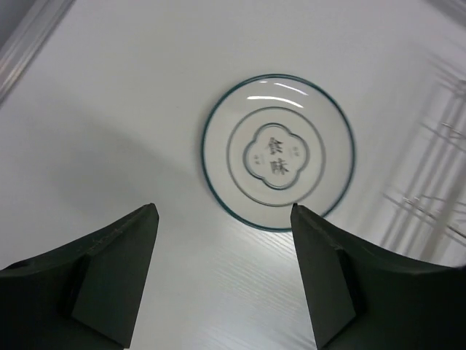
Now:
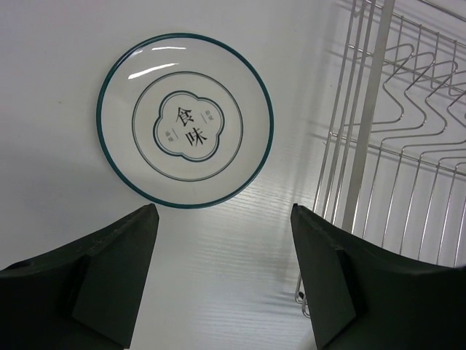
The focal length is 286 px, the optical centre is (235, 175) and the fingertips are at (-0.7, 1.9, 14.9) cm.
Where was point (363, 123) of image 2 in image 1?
[447, 201]
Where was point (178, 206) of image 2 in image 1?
[247, 223]
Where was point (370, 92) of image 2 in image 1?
[461, 174]
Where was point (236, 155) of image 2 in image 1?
[310, 194]
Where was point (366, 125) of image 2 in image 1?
[450, 204]
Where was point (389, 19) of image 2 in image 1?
out of view
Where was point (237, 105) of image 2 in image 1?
[322, 149]
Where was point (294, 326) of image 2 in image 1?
out of view
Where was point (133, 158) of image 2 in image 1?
[221, 169]
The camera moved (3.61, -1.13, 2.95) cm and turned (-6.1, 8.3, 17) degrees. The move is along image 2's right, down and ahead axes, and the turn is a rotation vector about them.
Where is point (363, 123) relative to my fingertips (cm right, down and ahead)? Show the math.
In image 1: (447, 201)
Lens distortion: small, but the shift is too small to rely on once the turn is undone
Estimated depth: about 24.5 cm
Right of the camera = (x - centre x) * depth / focal length = (363 - 235) * 24.5 / 286 = 11.0 cm
Down from the camera = (y - centre y) * depth / focal length = (123 - 175) * 24.5 / 286 = -4.5 cm
Offset = (right, down, depth) - fingertips = (11.0, -4.5, 24.5) - (-0.7, 1.9, 14.9) = (11.7, -6.4, 9.6) cm
Would closing now pinch that exact spot? no
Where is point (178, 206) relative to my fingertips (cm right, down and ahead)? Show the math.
In image 1: (247, 223)
Lens distortion: small
Corrected for the turn = (247, 223) rotated by (6.1, -8.3, -17) degrees = (215, 193)
Parallax in x = 215 - 178 = 37 px
Pixels from centre = 215 - 235 = -20 px
Depth = (focal length * move right - pixels from centre * move ahead) / parallax = (286 * 3.61 - (-20) * 2.95) / 37 = (1032.46 - (-59)) / 37 = 1091.46 / 37 = 29.5 cm
Right of the camera = (x - centre x) * depth / focal length = (178 - 235) * 29.5 / 286 = -5.9 cm
Down from the camera = (y - centre y) * depth / focal length = (206 - 175) * 29.5 / 286 = 3.2 cm
Offset = (right, down, depth) - fingertips = (-5.9, 3.2, 29.5) - (-0.7, 1.9, 14.9) = (-5.2, 1.3, 14.6) cm
Would closing now pinch that exact spot? no
